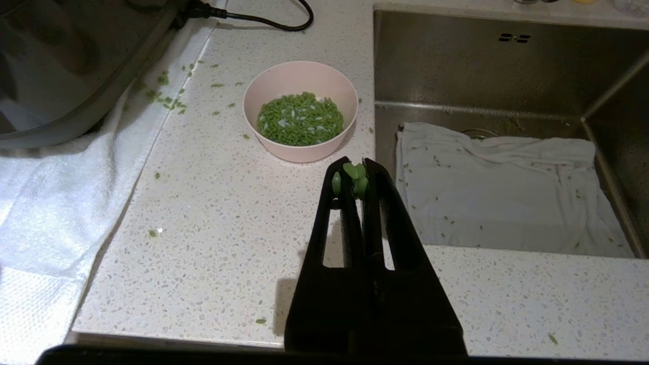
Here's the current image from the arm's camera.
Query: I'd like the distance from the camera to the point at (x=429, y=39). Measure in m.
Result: About 0.537 m.
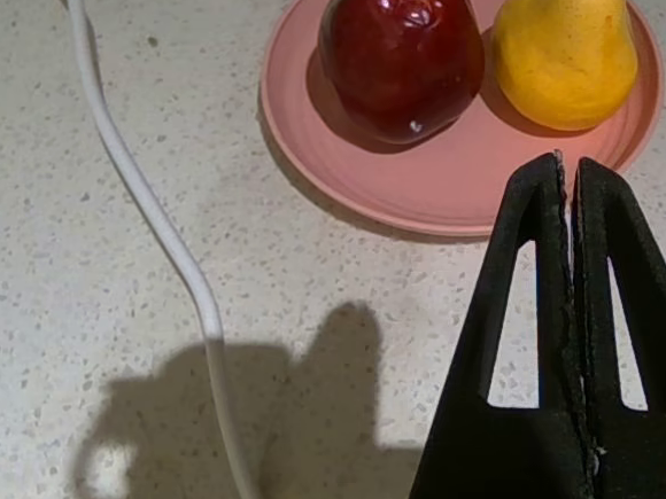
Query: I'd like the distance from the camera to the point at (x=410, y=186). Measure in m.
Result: About 0.359 m.
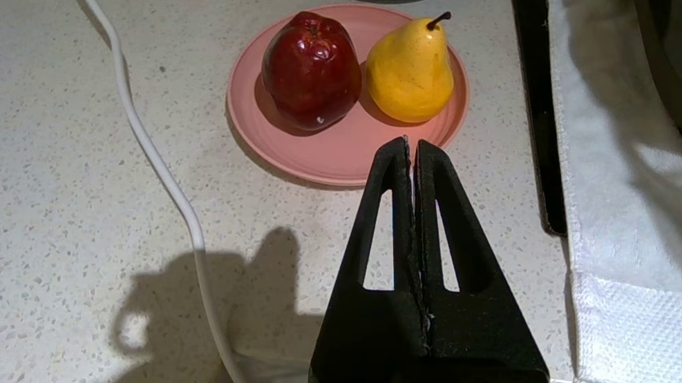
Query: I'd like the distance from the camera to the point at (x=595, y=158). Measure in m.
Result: About 0.357 m.
